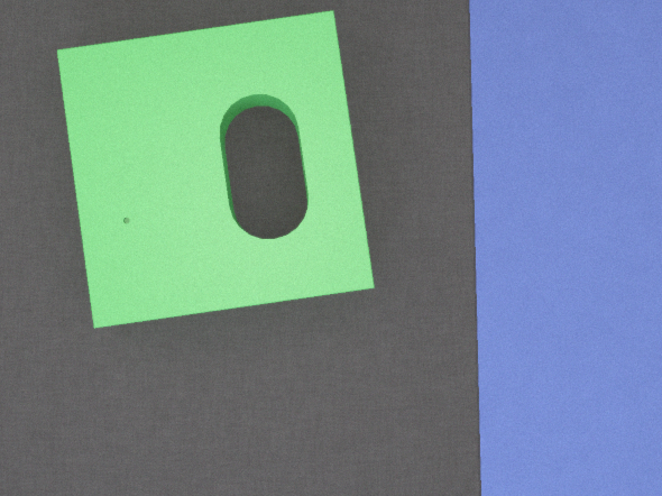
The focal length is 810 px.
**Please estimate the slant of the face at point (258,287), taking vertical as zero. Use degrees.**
90

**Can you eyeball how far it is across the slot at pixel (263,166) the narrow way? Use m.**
0.05

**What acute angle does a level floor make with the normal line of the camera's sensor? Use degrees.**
87

